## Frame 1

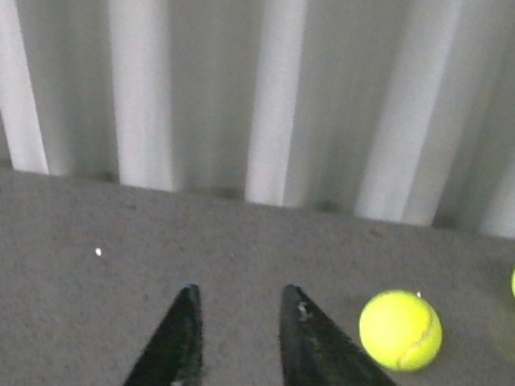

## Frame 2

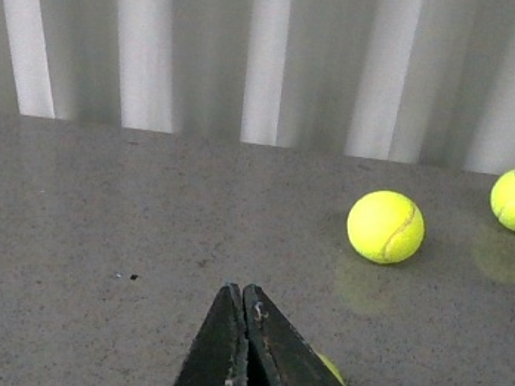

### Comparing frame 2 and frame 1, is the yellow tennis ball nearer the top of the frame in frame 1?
no

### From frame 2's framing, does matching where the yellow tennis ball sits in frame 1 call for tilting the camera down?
no

